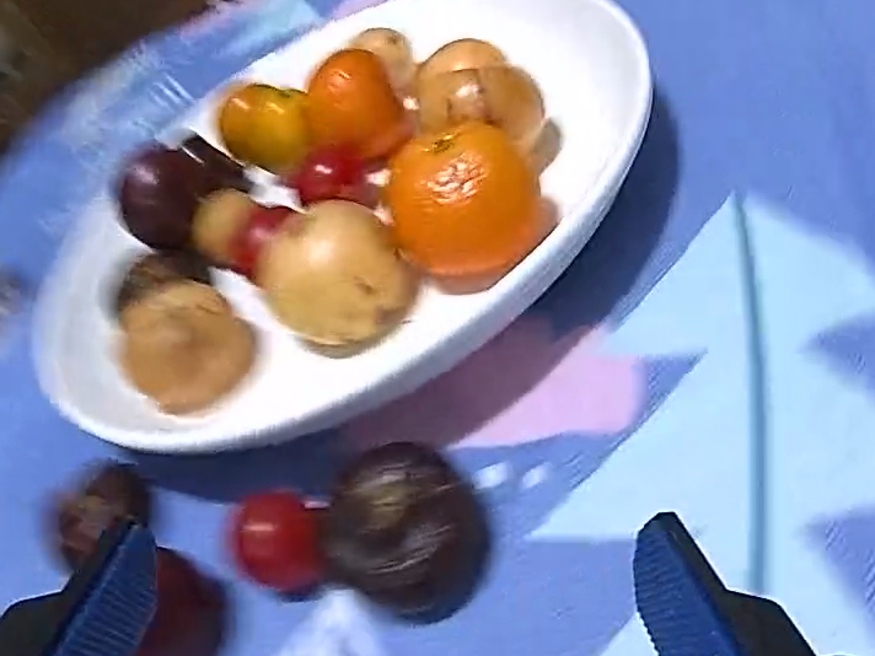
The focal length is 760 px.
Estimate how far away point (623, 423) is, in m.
0.19
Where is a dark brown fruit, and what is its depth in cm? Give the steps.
Position in the image: (403, 528)
Edge pixels: (377, 601), (441, 455)
Size in the image = √((441 − 377)² + (601 − 455)²) = 159 px
Actual size ≈ 3.8 cm
Distance = focal length × actual size ÷ size in the image = 760 × 3.8 ÷ 159 = 18.2 cm
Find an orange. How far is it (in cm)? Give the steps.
Position in the image: (465, 202)
Edge pixels: (391, 222), (536, 182)
Size in the image = √((536 − 391)² + (222 − 182)²) = 150 px
Actual size ≈ 4.4 cm
Distance = focal length × actual size ÷ size in the image = 760 × 4.4 ÷ 150 = 22.3 cm
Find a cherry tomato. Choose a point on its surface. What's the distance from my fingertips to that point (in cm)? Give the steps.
Where the fingertips would meet: pixel (404, 535), depth ≈ 12.9 cm
Cherry tomato: pixel (273, 528), depth ≈ 18.6 cm
Ahead = object depth − fingertip depth = 18.6 − 12.9 = 5.7 cm
Right of the fingertips ≈ -3.3 cm
Down from the fingertips ≈ 1.5 cm
Straight-line distance = √(ahead² + right² + down²) = √(5.7² + (-3.3)² + 1.5²) = 6.8 cm
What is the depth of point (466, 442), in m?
0.20
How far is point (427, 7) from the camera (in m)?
0.34
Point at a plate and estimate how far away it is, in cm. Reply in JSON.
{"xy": [574, 41], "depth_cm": 27.6}
